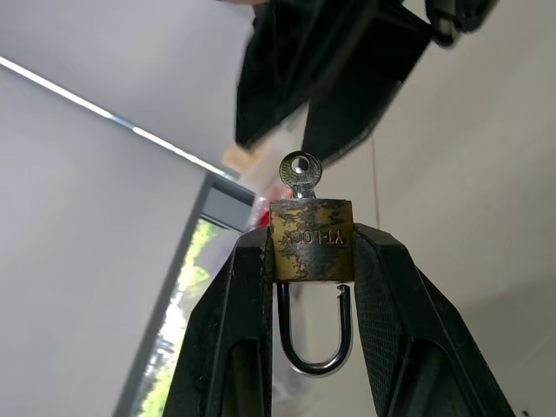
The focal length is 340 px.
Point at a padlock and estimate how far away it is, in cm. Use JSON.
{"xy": [311, 229], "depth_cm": 9.5}
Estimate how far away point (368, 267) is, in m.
0.079
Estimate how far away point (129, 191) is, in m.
0.900
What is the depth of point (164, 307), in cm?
80.8
